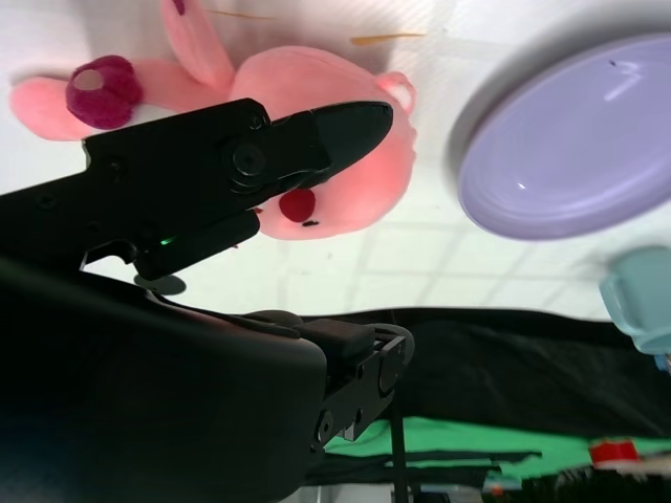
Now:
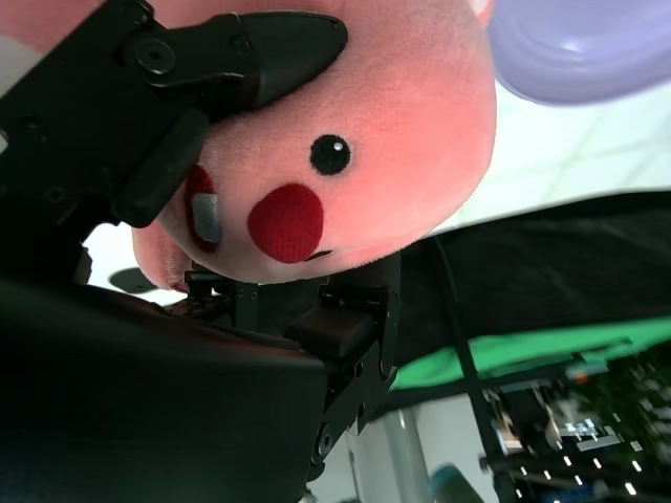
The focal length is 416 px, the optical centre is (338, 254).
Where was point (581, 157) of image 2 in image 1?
[515, 276]
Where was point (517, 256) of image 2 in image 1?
[459, 352]
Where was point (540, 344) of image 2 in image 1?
[464, 436]
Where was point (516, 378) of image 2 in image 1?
[436, 476]
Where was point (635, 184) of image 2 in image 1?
[553, 308]
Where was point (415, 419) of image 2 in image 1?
[332, 497]
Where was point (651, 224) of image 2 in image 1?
[571, 353]
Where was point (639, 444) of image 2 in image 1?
out of view
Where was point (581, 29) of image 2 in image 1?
[519, 193]
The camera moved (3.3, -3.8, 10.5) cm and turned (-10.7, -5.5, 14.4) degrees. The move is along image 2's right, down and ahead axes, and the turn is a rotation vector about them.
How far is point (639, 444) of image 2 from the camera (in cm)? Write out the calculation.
Same point in image 1: out of view, so can't triangulate
Depth by eye ≈ 388.0 cm
